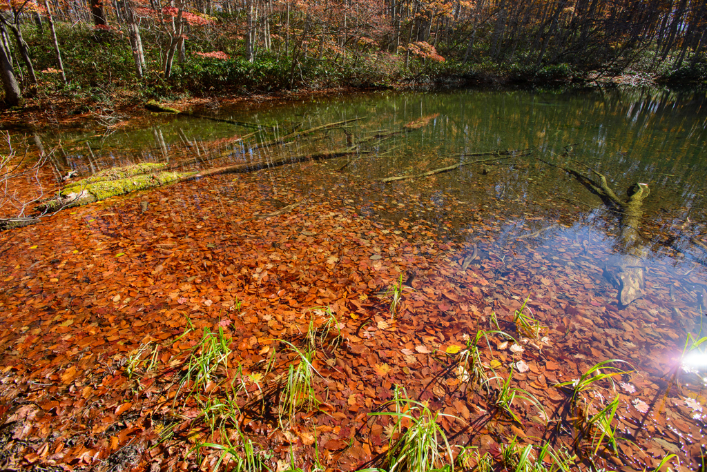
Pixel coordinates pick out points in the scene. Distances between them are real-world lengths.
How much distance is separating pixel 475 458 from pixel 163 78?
2104cm

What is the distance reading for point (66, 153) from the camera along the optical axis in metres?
8.55

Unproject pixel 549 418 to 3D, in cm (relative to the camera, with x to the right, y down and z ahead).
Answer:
(143, 134, 222)

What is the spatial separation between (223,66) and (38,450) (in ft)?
70.1

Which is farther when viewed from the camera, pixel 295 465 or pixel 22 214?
pixel 22 214

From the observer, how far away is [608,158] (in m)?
8.88

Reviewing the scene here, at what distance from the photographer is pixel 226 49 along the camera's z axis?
22.8 metres

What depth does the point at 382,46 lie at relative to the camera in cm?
2802

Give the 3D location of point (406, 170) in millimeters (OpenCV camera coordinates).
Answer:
(1347, -1681, 7730)

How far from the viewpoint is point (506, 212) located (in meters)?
5.71

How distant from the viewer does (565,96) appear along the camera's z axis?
21.7 metres

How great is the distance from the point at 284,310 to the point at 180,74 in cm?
1952

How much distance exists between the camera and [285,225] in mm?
4910

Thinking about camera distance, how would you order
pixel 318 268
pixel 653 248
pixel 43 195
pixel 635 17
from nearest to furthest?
pixel 318 268, pixel 653 248, pixel 43 195, pixel 635 17

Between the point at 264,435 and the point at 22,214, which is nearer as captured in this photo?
the point at 264,435

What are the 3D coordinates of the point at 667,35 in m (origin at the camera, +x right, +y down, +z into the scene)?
(38.46, -24.58, 37.16)

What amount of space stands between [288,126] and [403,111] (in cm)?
670

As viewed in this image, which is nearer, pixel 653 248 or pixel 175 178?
pixel 653 248

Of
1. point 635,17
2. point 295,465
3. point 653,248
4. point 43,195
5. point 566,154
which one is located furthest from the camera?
point 635,17

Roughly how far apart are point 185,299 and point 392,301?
2209 millimetres

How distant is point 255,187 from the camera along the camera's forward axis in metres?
6.41

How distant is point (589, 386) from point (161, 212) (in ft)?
19.9

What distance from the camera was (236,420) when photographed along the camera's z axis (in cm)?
205
